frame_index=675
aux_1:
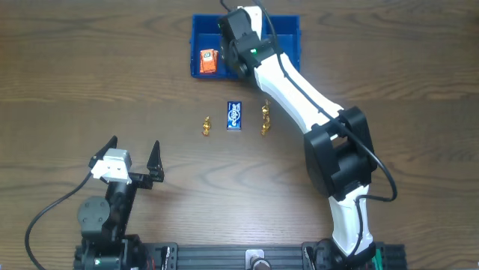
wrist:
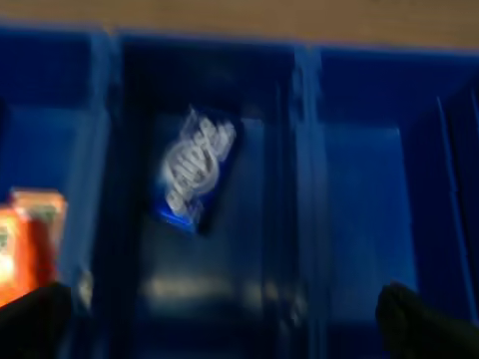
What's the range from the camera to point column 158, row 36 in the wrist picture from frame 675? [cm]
The camera is separated from point column 158, row 36 in the wrist picture from frame 675 by 16.5 cm.
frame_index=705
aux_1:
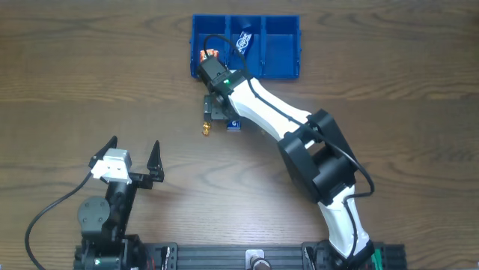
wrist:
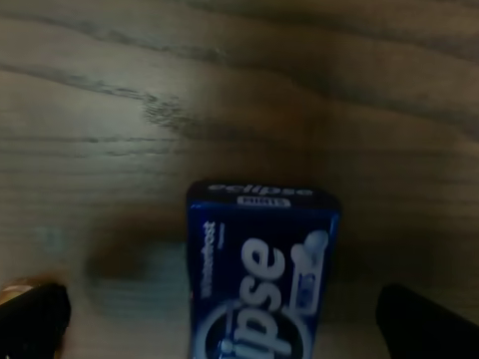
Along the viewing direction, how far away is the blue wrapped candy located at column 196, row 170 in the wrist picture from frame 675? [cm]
The depth at the blue wrapped candy located at column 196, row 170 in the wrist picture from frame 675 is 20.3 cm.
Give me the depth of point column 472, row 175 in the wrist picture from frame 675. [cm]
From the lens, point column 472, row 175 in the wrist picture from frame 675 is about 17.5 cm away.
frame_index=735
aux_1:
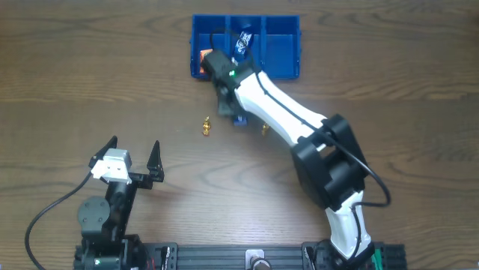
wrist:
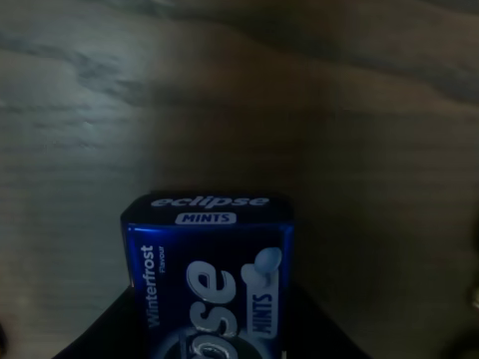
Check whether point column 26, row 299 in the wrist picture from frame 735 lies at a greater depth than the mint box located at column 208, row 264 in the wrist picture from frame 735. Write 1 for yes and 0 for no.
1
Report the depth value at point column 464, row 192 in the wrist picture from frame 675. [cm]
Seen from the camera, point column 464, row 192 in the wrist picture from frame 675 lies at a depth of 18.0 cm.
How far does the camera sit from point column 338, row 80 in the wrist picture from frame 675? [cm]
The photo places point column 338, row 80 in the wrist picture from frame 675 at a depth of 19.0 cm.
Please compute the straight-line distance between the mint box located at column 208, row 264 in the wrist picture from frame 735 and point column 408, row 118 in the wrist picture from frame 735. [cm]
The direct distance between the mint box located at column 208, row 264 in the wrist picture from frame 735 and point column 408, row 118 in the wrist picture from frame 735 works out to 6.7 cm.
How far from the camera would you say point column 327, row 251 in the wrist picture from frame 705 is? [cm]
Looking through the camera, point column 327, row 251 in the wrist picture from frame 705 is about 8.1 cm away.
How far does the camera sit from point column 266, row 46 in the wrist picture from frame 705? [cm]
The range from the camera to point column 266, row 46 in the wrist picture from frame 705 is 9.5 cm.
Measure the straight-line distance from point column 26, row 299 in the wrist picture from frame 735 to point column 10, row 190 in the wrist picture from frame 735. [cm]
distance from point column 26, row 299 in the wrist picture from frame 735 to point column 10, row 190 in the wrist picture from frame 735 is roughly 3.7 cm
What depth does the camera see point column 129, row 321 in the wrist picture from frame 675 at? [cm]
Measured from the camera, point column 129, row 321 in the wrist picture from frame 675 is 18.5 cm away.
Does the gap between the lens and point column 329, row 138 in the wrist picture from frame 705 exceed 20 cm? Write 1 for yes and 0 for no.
0
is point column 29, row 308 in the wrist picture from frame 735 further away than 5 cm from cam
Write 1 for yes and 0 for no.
1
